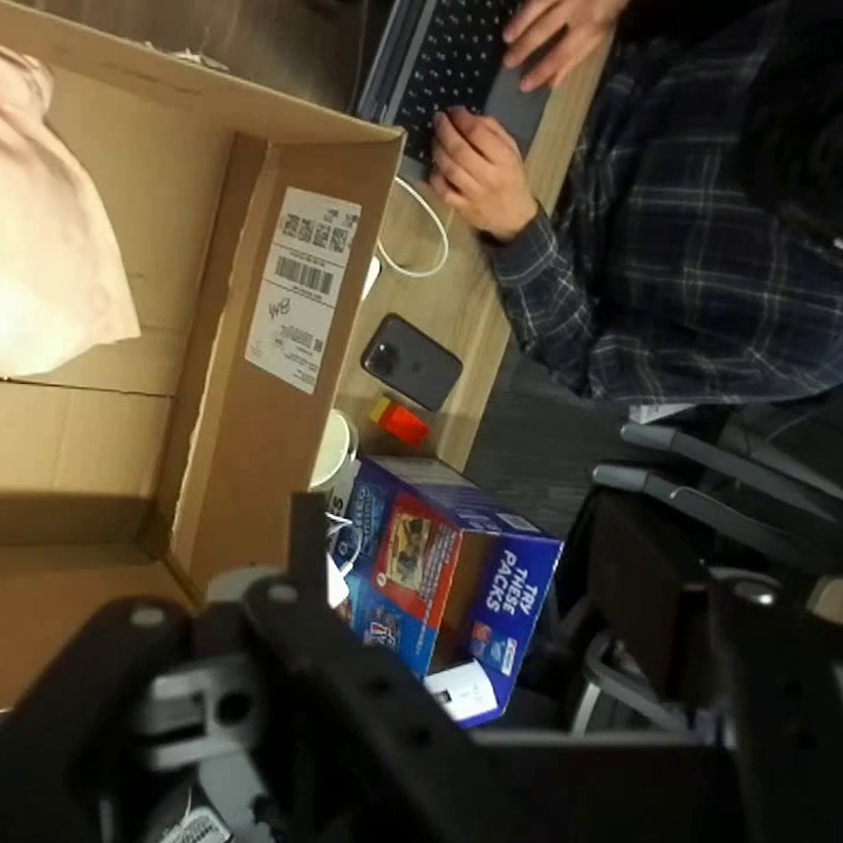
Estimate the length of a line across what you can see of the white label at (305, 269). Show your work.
Real size ≈ 15.5 cm
Opposite edges: (277, 377), (325, 196)
Size in pixels = √((325 - 277)² + (377 - 196)²) = 187 px
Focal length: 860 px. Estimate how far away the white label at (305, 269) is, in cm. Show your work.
Depth = focal length · real size / size in pixels = 860 · 15.5 / 187 = 71.3 cm
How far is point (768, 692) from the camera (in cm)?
9.5
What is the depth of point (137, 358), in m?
0.88
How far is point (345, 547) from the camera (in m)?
1.03
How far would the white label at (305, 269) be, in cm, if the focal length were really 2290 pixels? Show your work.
Depth = focal length · real size / size in pixels = 2290 · 15.5 / 187 = 189.8 cm
